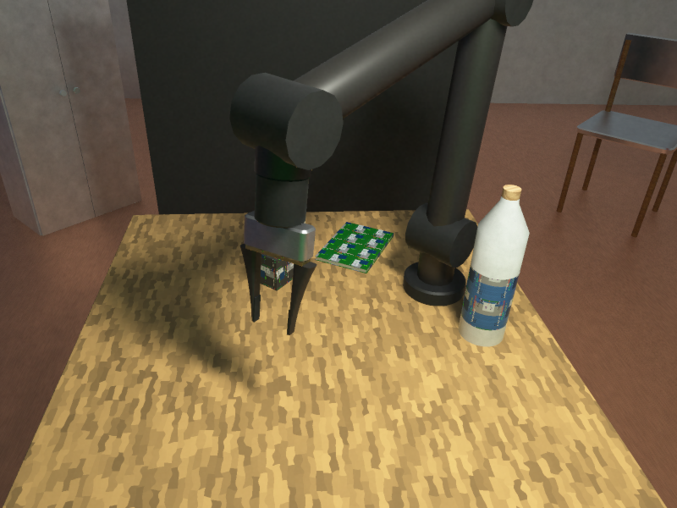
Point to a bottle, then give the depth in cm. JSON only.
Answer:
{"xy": [494, 271], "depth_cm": 96.6}

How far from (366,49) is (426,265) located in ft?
1.687

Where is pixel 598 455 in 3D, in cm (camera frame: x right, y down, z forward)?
(40.0, 30.9, 84.9)

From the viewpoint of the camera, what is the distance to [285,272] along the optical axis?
46.78 inches

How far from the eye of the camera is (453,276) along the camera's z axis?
46.10 inches

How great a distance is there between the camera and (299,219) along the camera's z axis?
75.3cm

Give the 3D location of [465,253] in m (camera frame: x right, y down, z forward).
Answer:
(0.259, -0.001, 1.129)

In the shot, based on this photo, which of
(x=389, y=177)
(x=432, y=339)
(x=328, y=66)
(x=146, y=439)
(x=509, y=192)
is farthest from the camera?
(x=389, y=177)

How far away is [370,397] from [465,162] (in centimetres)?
46.2

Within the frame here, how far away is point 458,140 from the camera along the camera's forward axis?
101.0 cm

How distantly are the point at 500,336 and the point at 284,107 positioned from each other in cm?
63.5

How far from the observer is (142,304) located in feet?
3.701

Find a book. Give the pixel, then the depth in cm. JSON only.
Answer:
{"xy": [355, 247], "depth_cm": 133.0}

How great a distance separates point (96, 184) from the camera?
2.633 meters

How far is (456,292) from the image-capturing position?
1149 millimetres

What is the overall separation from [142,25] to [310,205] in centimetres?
73.0

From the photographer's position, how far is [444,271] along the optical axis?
1.143 metres

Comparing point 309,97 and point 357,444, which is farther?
point 357,444
